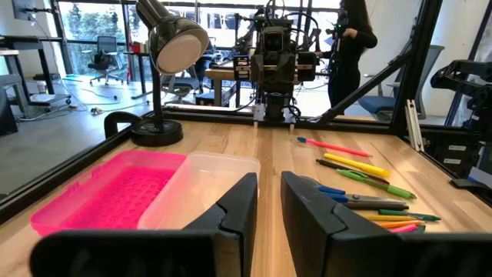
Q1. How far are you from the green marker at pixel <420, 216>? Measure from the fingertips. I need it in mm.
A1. 382 millimeters.

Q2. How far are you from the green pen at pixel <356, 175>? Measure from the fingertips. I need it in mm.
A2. 427 millimeters.

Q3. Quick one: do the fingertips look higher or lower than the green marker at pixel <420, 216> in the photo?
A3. Higher.

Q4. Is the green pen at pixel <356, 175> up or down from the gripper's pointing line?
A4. Down.

